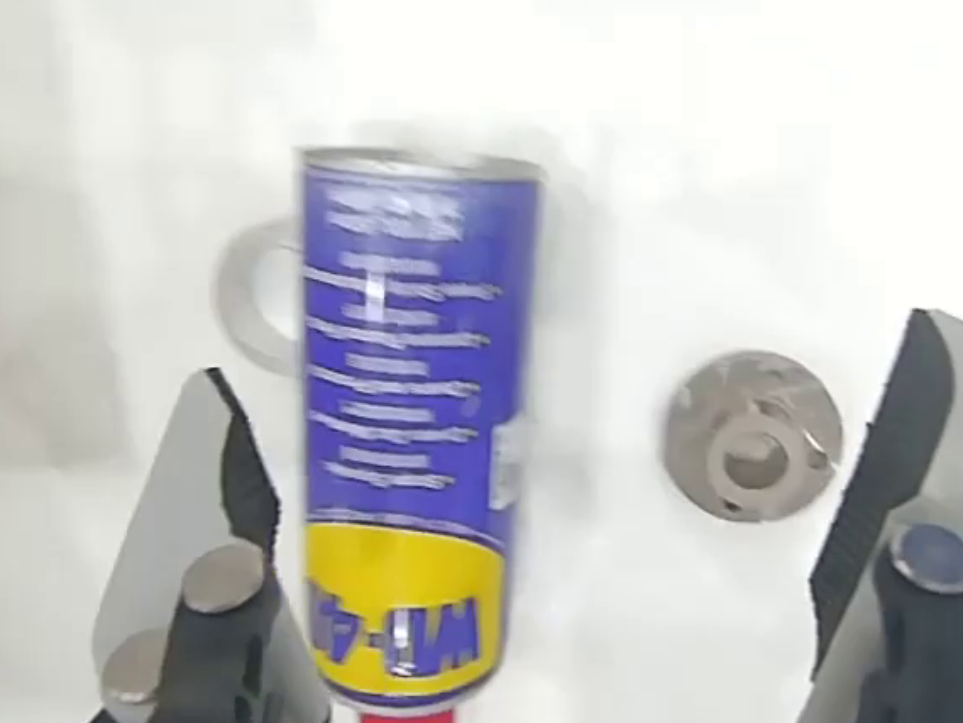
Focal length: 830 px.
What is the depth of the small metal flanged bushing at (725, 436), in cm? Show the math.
True size: about 5.4 cm
Edge pixels: (664, 436), (841, 436)
Size in the image = 841 - 664 = 177 px
Distance from the camera = focal length * true size / size in the image = 830 * 5.4 / 177 = 25.3 cm
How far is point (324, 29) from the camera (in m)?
0.253
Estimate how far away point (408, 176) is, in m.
0.199
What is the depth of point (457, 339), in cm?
21.2
